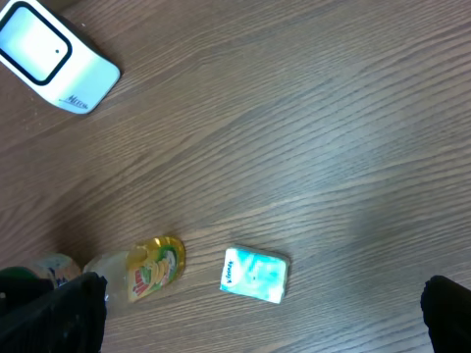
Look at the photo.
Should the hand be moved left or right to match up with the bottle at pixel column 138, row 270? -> left
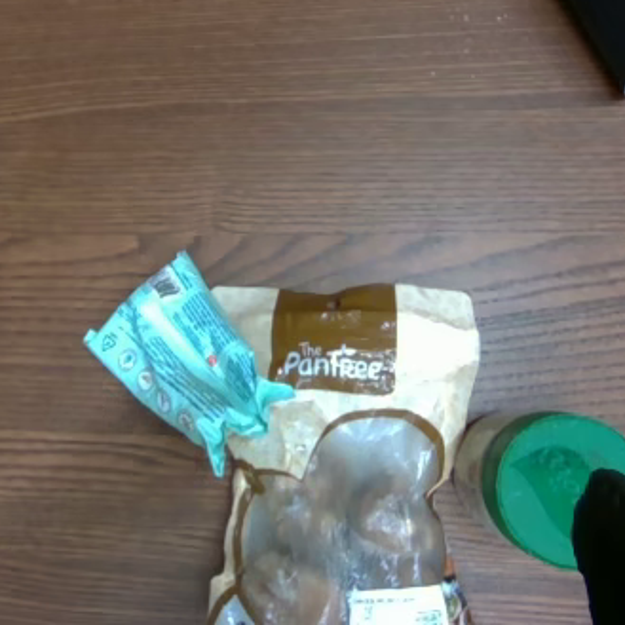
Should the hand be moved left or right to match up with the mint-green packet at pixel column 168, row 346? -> left
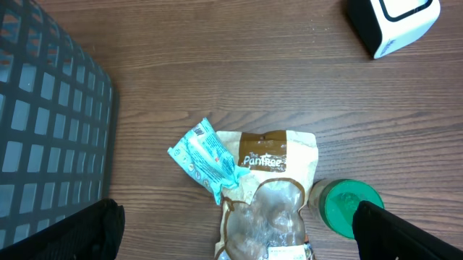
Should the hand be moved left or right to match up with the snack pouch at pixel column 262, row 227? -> right
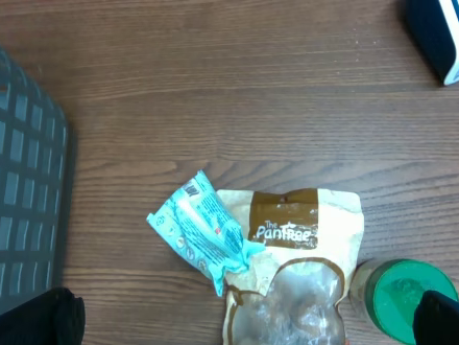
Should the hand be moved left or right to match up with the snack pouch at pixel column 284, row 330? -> right
